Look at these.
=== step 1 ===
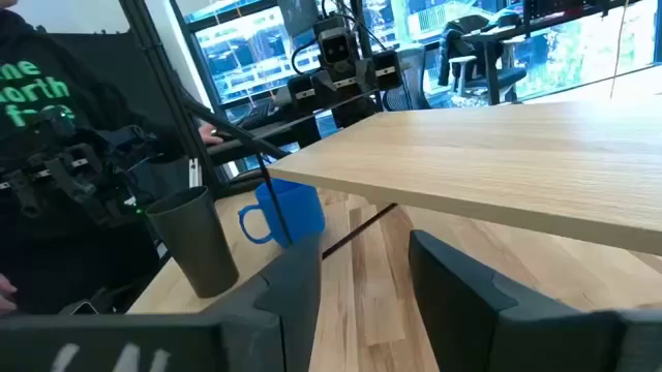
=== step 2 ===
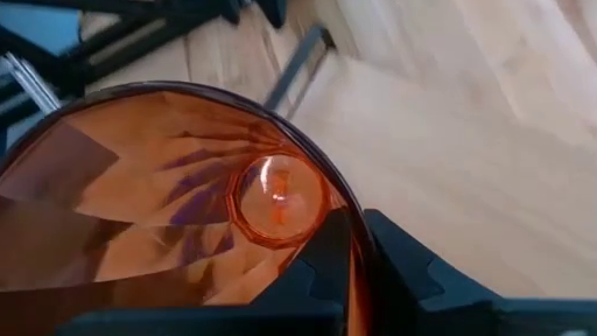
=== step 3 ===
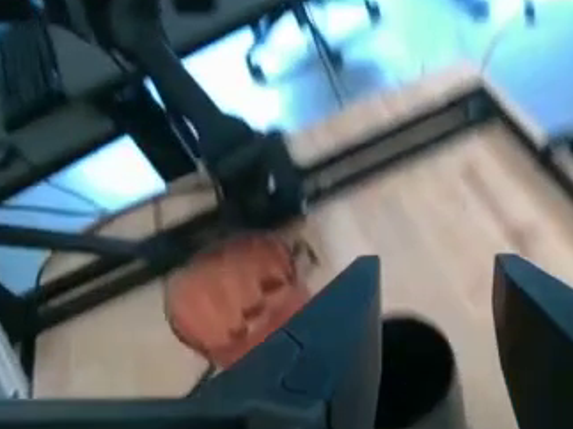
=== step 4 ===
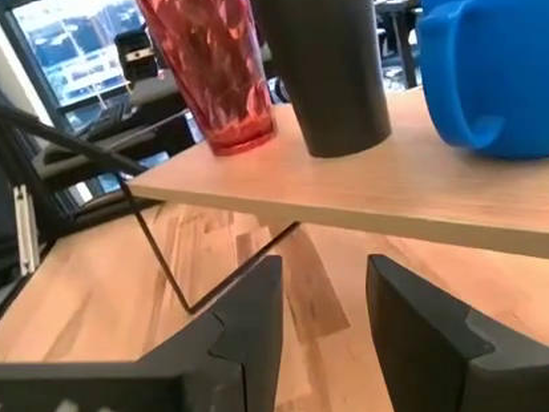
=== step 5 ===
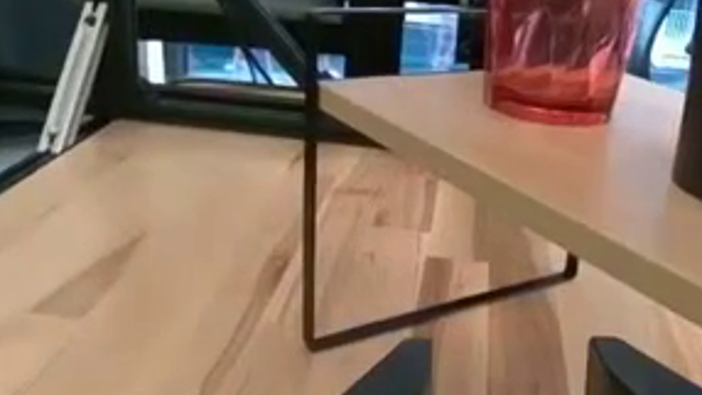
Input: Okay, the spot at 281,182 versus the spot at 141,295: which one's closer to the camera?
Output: the spot at 141,295
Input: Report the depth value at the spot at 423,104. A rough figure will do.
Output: approximately 14 inches
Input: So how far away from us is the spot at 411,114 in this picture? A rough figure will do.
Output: approximately 14 inches
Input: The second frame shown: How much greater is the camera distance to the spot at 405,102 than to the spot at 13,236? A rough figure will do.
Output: approximately 6 inches
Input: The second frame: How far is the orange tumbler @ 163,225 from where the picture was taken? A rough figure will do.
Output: approximately 5 inches
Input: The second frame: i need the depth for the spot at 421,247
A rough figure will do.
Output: approximately 3 inches
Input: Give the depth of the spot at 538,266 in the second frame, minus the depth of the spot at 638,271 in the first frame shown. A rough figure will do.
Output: -3 inches
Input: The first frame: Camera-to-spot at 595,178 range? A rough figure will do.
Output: approximately 7 inches
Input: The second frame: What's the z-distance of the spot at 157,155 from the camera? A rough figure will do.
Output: approximately 5 inches
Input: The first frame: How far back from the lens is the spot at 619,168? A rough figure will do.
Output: approximately 7 inches
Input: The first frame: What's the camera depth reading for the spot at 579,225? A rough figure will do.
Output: approximately 6 inches
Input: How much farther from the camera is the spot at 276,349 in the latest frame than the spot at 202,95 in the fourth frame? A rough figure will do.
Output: 4 inches
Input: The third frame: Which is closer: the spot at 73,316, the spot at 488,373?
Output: the spot at 488,373
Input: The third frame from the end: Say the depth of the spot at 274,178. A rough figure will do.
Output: approximately 31 inches
